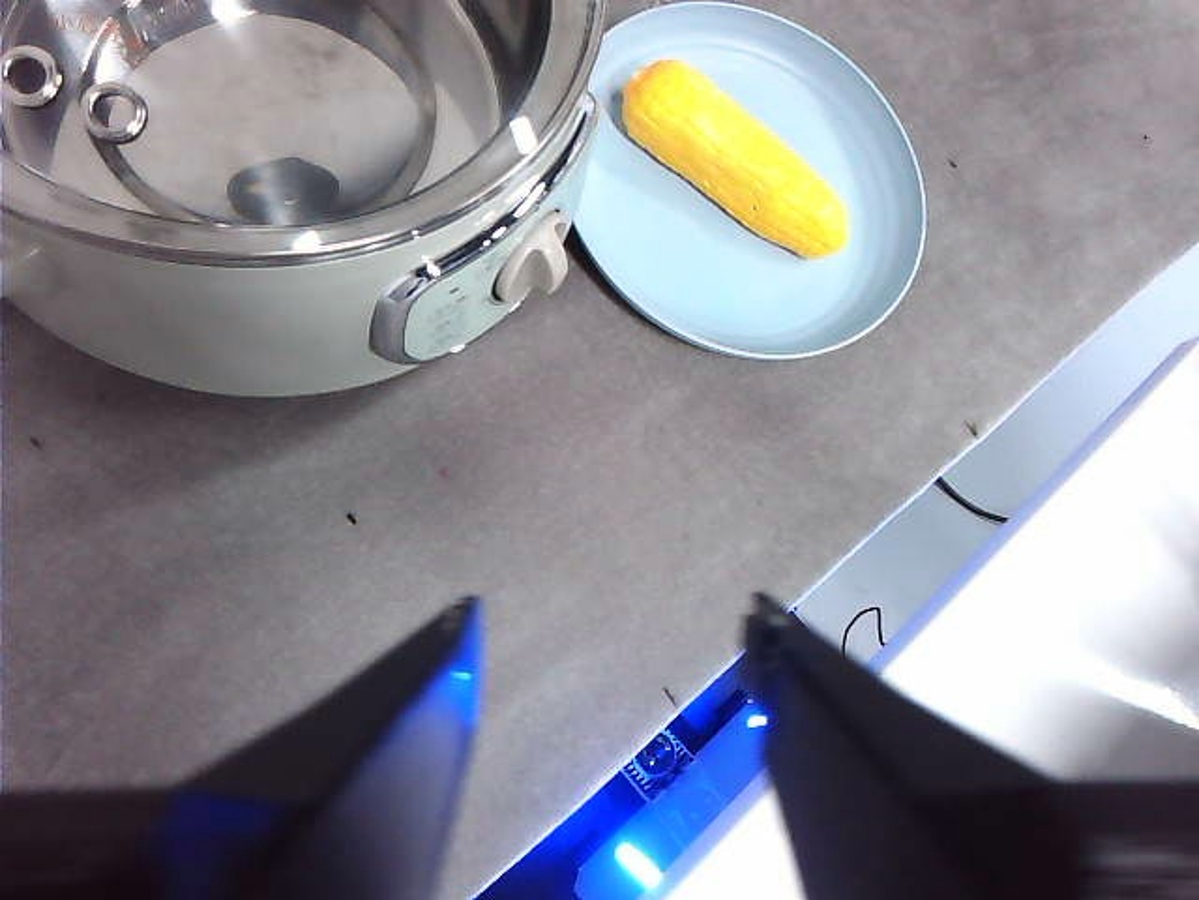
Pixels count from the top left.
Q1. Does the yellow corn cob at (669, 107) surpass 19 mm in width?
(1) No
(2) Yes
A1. 2

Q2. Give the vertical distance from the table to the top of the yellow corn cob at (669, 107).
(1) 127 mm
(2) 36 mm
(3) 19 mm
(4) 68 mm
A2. 2

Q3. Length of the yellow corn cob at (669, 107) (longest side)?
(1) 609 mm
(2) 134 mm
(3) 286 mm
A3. 2

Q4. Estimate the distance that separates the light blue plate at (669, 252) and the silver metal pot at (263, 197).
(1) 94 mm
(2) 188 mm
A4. 2

